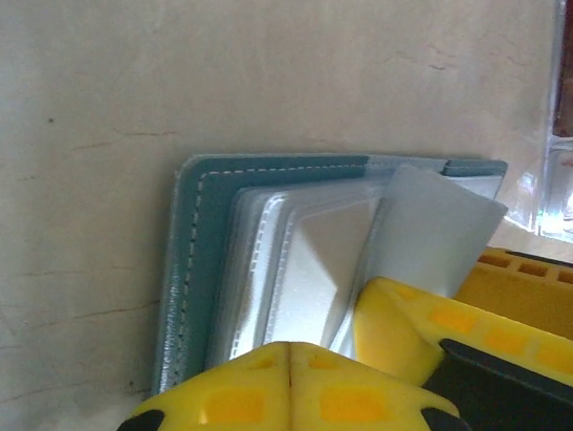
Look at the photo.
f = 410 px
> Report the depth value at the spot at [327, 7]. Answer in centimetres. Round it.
8 centimetres.
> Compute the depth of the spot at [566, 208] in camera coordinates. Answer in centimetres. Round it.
26 centimetres.
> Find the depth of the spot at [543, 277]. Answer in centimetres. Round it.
13 centimetres.
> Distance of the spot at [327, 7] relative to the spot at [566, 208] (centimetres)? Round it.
25 centimetres.
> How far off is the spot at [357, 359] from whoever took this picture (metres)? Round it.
0.12 metres.
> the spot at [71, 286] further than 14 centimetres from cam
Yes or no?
No.
